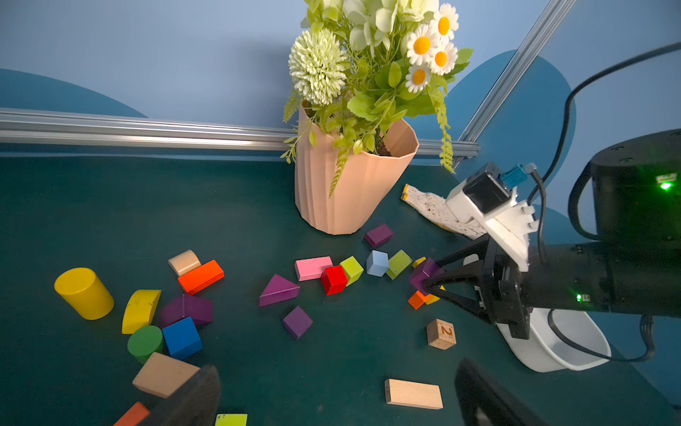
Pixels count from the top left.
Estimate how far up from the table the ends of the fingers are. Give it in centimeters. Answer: 23 cm
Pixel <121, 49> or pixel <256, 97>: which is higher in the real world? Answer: Pixel <121, 49>
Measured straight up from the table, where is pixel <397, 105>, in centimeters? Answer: 24 cm
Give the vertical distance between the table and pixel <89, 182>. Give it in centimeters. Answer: 0 cm
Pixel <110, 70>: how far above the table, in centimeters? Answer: 12 cm
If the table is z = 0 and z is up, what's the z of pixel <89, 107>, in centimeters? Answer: 6 cm
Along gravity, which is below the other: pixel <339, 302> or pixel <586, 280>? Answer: Pixel <339, 302>
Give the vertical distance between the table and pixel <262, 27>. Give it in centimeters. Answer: 21 cm
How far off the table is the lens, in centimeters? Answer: 33 cm
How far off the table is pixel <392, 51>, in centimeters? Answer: 28 cm
